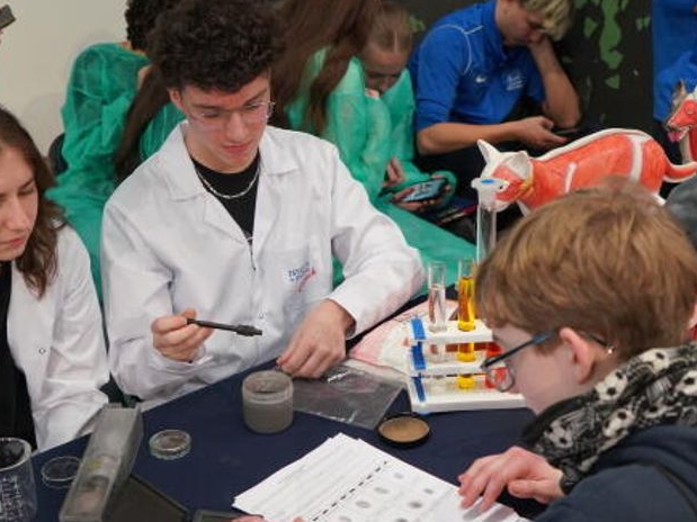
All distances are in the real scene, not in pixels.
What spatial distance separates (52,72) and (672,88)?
2.49 metres

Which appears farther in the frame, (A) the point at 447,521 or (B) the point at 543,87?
(B) the point at 543,87

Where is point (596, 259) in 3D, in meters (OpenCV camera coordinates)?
(0.26, 0.00, 1.04)

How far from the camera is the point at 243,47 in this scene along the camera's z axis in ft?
5.94

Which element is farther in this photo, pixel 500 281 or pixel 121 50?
pixel 121 50

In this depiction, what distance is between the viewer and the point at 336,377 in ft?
5.68

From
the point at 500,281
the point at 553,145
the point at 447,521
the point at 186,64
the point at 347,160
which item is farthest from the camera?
the point at 553,145

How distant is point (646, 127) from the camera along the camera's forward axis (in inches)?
158

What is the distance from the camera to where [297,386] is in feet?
5.57

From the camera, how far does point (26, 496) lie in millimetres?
1325

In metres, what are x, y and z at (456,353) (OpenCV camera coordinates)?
(0.19, 0.16, 1.66)

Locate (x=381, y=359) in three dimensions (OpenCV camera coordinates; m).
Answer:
(0.06, 0.18, 1.76)

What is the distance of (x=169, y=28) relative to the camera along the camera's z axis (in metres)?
1.85

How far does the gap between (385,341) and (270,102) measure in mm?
600

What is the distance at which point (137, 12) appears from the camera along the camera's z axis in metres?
2.88

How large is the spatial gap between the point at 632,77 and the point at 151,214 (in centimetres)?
258

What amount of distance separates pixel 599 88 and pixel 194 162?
2505mm

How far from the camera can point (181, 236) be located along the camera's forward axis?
201 centimetres

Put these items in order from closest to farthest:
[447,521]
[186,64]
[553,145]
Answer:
[447,521] → [186,64] → [553,145]

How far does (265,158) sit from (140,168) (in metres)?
0.28

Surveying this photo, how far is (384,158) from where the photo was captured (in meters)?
3.03

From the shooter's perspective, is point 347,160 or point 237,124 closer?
point 237,124

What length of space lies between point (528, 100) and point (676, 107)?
5.71 feet
